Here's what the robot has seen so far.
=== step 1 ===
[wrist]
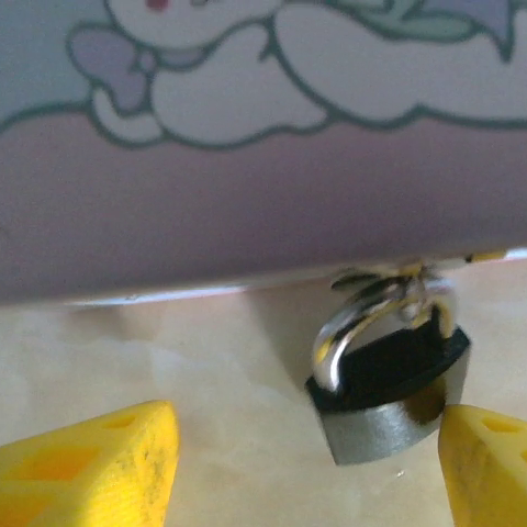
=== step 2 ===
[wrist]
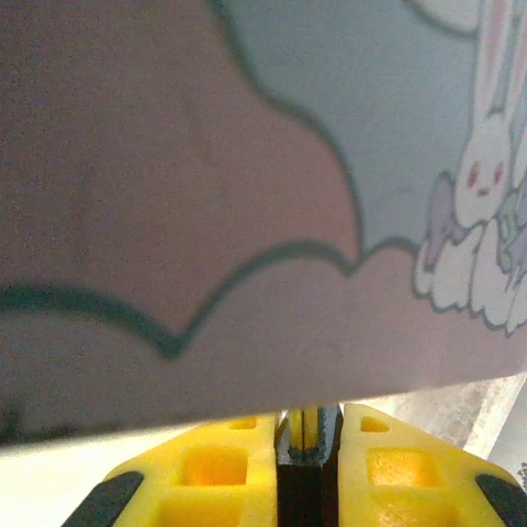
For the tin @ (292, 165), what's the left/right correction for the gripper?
I'd say 0.002 m left.
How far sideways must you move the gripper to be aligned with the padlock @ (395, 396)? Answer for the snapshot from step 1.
About 0.015 m right, I think.
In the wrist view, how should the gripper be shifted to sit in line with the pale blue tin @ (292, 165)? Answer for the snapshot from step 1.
About 0.002 m left and 0.065 m up.
